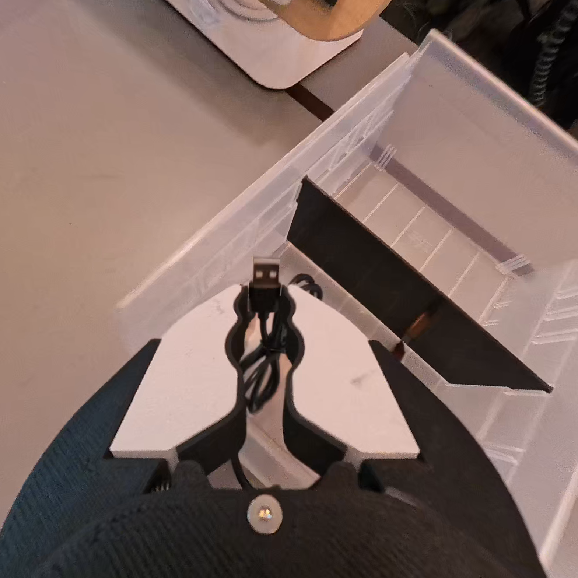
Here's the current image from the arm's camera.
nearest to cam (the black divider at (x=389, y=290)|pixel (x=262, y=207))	Pixel (x=262, y=207)
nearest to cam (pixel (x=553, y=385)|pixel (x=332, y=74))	Pixel (x=553, y=385)
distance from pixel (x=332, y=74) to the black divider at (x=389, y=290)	10.4 inches
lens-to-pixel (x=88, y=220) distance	9.2 inches
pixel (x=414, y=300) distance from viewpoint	8.3 inches
